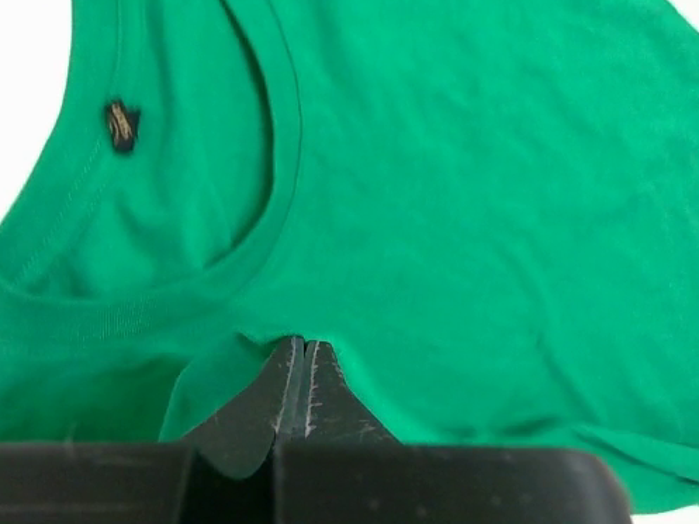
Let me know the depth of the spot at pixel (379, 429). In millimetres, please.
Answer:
87 millimetres
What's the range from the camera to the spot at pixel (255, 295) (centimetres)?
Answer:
24.5 centimetres
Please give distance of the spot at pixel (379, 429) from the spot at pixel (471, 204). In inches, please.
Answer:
9.4 inches
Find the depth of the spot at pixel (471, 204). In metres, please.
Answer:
0.309 metres
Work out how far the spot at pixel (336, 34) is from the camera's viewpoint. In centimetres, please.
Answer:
25.7 centimetres
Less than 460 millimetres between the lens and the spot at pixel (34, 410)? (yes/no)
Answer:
yes
